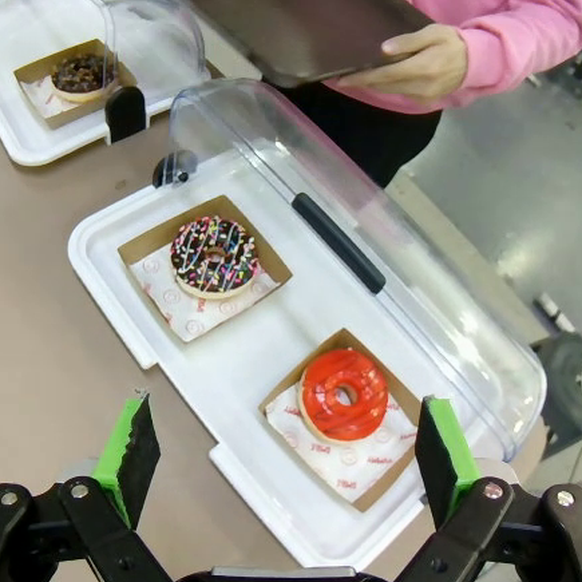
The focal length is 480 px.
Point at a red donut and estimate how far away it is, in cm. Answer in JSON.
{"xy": [345, 372], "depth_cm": 47.1}
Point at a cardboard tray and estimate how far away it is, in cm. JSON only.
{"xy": [343, 339], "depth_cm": 49.5}
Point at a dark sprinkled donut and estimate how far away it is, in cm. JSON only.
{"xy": [78, 74], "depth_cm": 60.6}
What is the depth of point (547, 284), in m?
1.96
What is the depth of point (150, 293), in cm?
50.0
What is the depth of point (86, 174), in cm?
56.2
